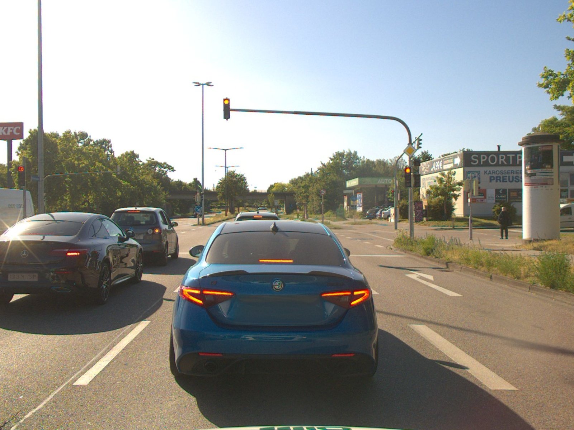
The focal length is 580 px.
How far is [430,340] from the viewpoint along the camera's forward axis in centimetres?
728

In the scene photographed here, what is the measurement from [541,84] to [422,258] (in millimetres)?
11341

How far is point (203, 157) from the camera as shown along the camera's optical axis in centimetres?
6118

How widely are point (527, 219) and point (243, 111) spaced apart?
12.3 m

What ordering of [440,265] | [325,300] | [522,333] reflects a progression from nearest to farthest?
[325,300], [522,333], [440,265]

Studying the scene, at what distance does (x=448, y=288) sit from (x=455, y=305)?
8.19ft

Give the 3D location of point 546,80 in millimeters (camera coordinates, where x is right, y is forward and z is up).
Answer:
(11461, 25811, 5688)

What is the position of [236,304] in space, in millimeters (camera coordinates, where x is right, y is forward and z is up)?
(-398, 4617, -676)

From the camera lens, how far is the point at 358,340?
457cm

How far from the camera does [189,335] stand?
4.62m

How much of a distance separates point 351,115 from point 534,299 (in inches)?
596

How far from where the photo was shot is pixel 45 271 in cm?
843

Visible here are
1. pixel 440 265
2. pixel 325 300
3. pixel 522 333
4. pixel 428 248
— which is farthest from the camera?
pixel 428 248

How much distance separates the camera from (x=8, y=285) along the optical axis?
8.27 m

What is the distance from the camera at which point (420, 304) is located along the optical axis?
987 centimetres

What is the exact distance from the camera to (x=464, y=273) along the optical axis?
15.3 m

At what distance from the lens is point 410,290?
38.6 feet

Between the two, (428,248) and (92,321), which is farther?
(428,248)

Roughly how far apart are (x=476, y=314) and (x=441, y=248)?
1088 centimetres

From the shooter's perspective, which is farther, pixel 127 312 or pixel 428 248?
pixel 428 248

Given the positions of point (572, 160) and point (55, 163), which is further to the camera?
point (55, 163)

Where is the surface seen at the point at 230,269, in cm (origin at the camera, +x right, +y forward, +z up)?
(-46, 473, -43)

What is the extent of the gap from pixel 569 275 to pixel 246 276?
857 cm
